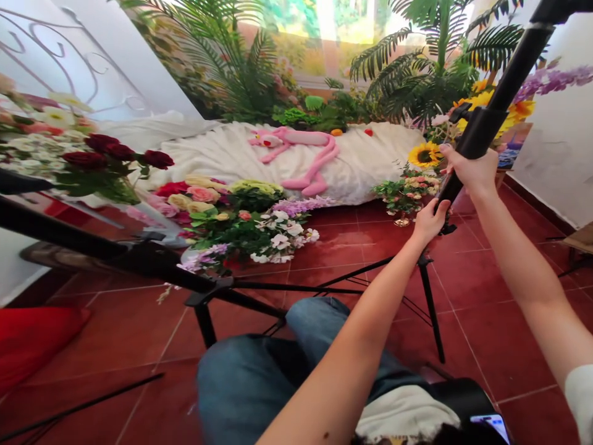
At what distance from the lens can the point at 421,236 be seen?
32.5cm

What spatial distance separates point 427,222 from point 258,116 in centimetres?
264.6

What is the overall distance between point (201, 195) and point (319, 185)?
58.6cm

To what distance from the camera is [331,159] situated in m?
1.467

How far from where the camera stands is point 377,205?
1586 mm

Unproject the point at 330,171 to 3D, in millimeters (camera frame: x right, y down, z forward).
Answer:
(214, -468, 1423)

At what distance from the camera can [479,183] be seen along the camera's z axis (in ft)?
0.663

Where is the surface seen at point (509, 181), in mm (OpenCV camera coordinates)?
(2396, -684, 1581)

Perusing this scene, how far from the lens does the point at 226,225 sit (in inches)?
51.18

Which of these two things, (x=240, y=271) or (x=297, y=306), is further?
(x=240, y=271)

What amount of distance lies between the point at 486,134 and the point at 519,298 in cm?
31.4

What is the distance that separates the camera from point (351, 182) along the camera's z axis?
136.1 cm

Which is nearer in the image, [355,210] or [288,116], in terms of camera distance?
[355,210]

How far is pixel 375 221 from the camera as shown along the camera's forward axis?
5.009 ft

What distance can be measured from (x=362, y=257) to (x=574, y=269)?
64.07 inches

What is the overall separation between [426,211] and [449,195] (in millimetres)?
66

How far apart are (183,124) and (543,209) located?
3611mm

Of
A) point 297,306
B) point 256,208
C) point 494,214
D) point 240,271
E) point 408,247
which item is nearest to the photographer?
point 494,214

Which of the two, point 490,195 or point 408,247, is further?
point 408,247

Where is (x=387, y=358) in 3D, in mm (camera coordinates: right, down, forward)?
(177, 393, 390)

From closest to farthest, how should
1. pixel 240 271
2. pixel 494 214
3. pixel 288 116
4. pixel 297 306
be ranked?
pixel 494 214
pixel 297 306
pixel 240 271
pixel 288 116

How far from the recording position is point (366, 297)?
0.254m

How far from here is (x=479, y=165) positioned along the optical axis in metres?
0.202
